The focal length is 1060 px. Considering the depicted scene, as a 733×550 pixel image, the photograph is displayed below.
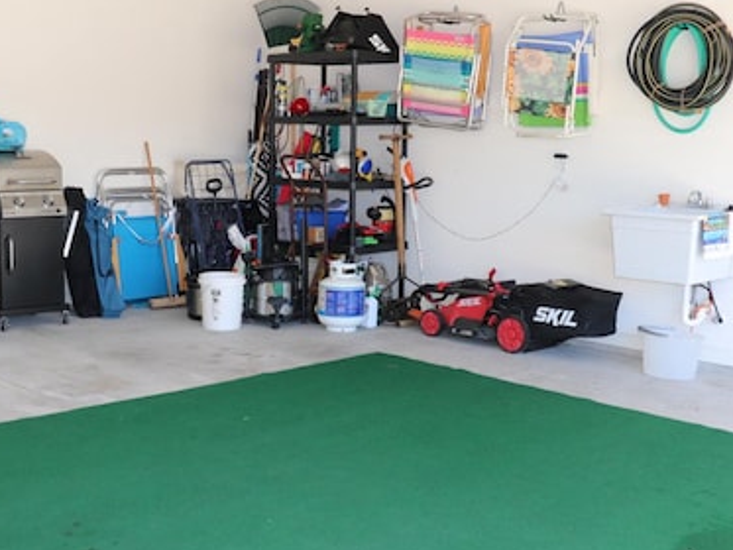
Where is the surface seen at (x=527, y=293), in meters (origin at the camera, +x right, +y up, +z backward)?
(1.04, -0.12, -6.99)

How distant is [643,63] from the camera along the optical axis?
6812 millimetres

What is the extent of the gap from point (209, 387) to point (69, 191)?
8.76 ft

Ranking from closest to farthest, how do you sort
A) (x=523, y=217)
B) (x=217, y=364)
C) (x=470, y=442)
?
(x=470, y=442)
(x=217, y=364)
(x=523, y=217)

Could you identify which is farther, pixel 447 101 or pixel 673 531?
pixel 447 101

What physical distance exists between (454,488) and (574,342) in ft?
10.8

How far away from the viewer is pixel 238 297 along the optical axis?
7465 millimetres

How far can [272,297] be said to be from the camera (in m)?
7.59

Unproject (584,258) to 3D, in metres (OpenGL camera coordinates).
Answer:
(1.48, 0.11, -7.38)

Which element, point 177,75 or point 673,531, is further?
point 177,75

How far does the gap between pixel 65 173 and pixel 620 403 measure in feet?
15.2

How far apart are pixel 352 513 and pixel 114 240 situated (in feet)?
15.4

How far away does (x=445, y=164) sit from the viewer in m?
8.07

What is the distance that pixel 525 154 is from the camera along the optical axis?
299 inches

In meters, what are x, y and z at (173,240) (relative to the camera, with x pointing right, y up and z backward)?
(-1.57, 0.28, -8.60)

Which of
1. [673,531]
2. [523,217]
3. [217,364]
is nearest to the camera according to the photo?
[673,531]

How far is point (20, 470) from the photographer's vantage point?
14.3 feet

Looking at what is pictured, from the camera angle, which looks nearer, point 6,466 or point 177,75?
point 6,466

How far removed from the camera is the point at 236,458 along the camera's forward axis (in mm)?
4613

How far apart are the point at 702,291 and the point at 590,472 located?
260cm

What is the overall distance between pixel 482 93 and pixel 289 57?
1433 millimetres

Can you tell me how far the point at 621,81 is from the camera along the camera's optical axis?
23.2 feet

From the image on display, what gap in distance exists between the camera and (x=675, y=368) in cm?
636
